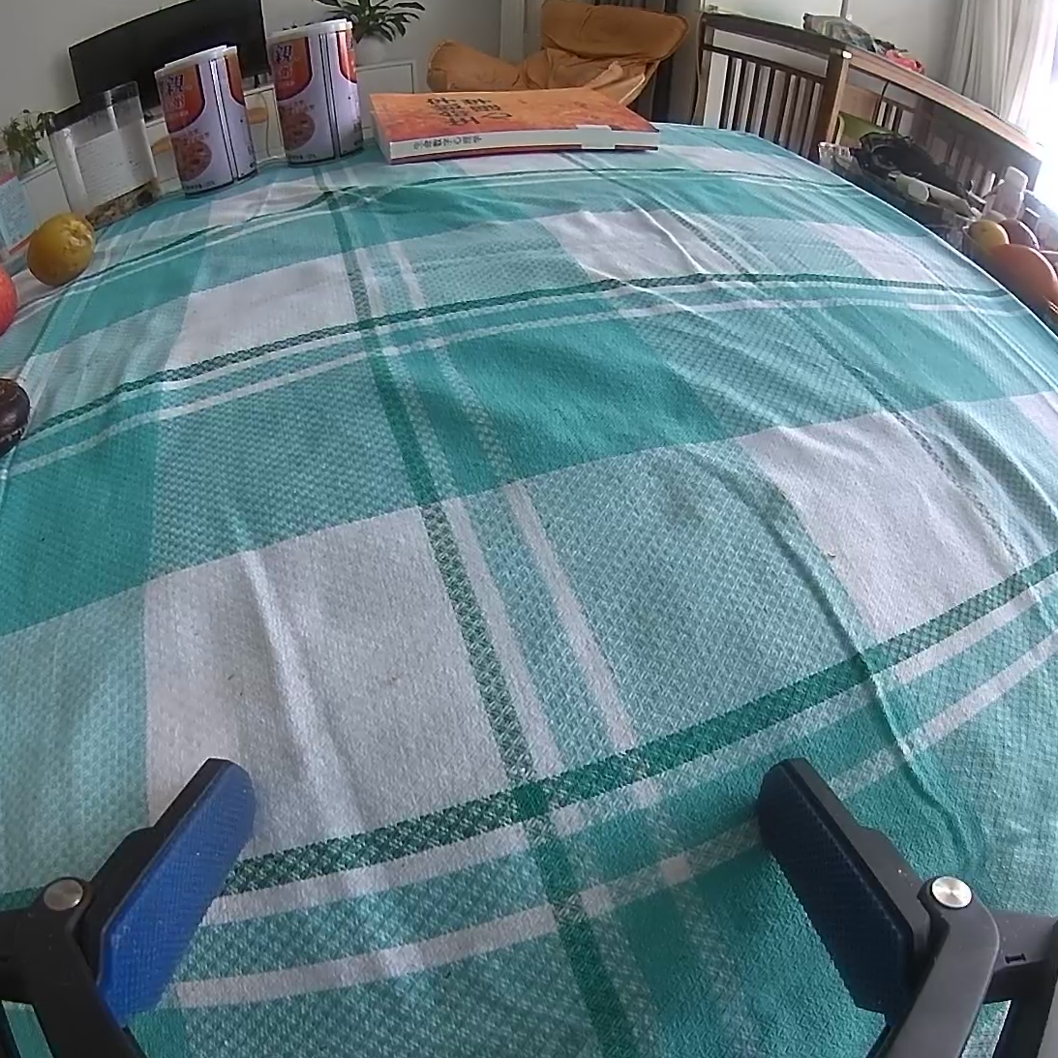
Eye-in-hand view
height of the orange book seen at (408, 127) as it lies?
It's 0.029 m tall.
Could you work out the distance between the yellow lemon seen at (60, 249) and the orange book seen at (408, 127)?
They're about 0.250 m apart.
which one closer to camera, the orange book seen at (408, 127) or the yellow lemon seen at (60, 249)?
The yellow lemon is nearer the lens.
